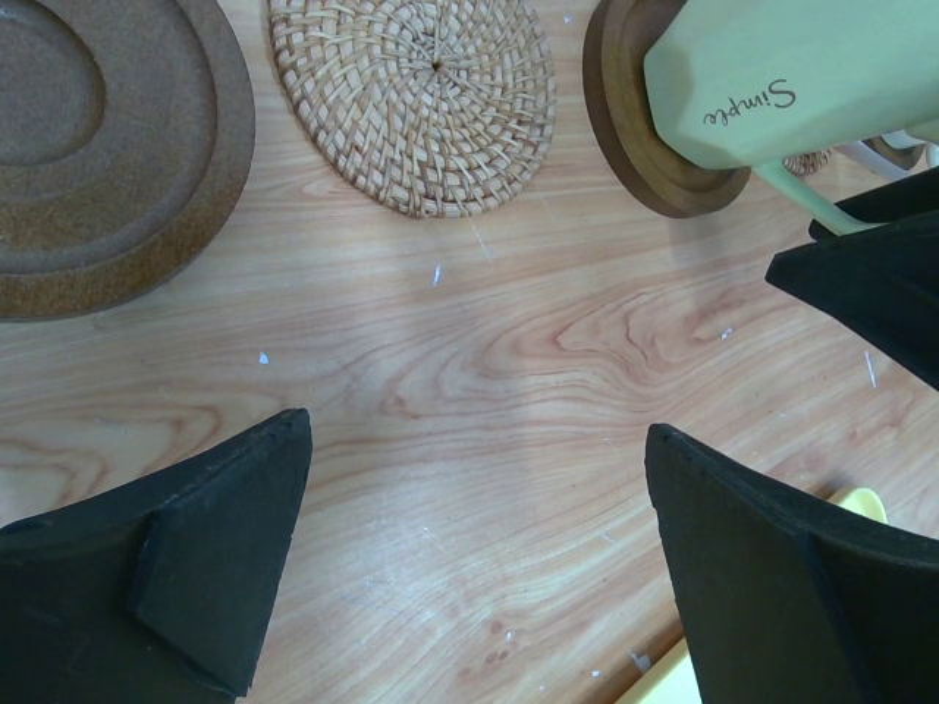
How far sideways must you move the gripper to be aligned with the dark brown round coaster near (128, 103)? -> Something like 3 in left.
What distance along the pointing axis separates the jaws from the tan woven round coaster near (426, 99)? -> 4 in more.
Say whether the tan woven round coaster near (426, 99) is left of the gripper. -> yes
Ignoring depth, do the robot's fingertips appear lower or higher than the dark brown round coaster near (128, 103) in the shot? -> In the shot, the robot's fingertips appear lower than the dark brown round coaster near (128, 103).
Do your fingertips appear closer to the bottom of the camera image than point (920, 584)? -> No.
